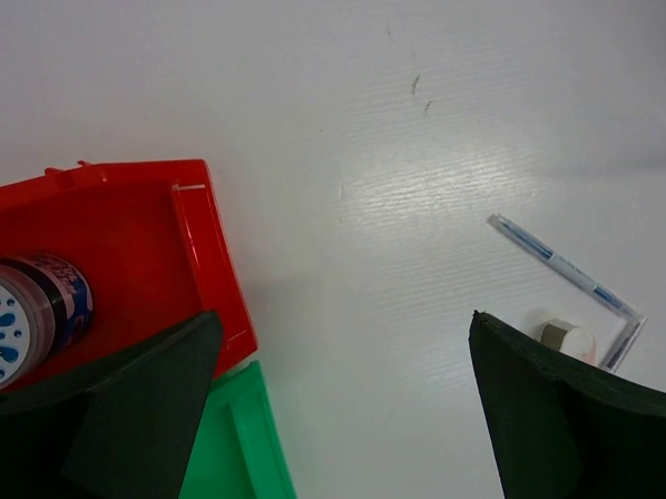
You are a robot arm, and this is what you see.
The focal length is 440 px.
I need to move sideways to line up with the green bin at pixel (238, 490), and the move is 3.1 in to the left.
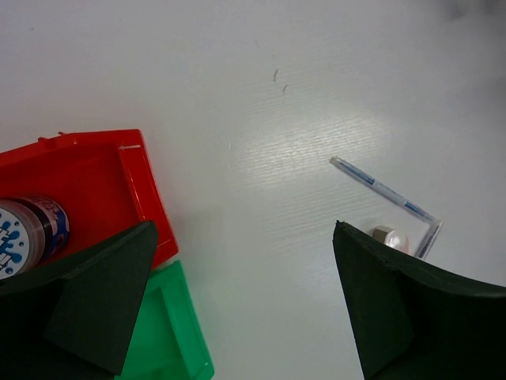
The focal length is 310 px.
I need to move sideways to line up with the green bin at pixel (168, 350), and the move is 3.3 in to the left.
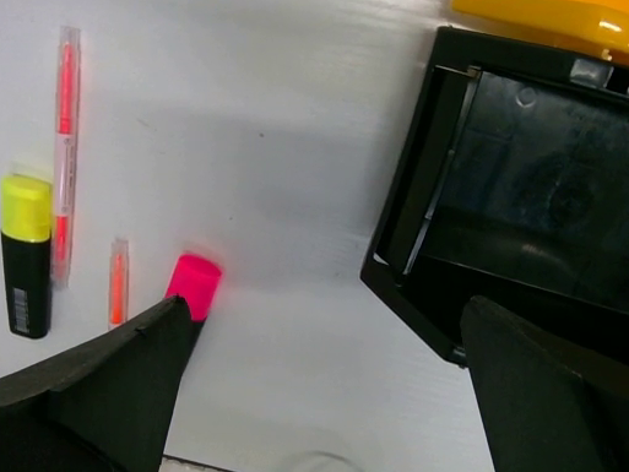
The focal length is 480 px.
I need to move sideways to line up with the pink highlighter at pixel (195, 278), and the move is 2.9 in to the left.
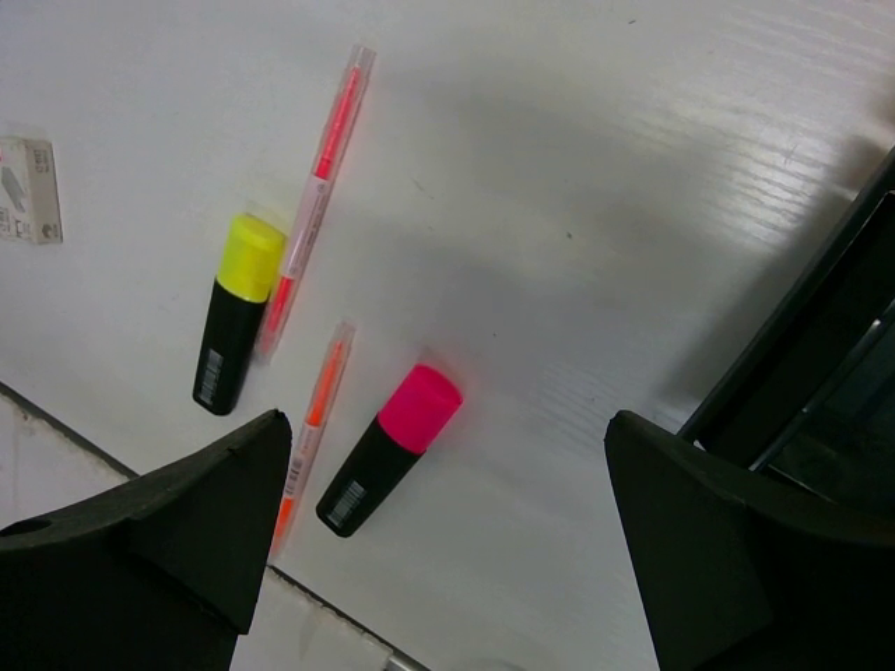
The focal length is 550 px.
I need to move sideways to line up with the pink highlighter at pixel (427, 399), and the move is 0.4 in to the left.
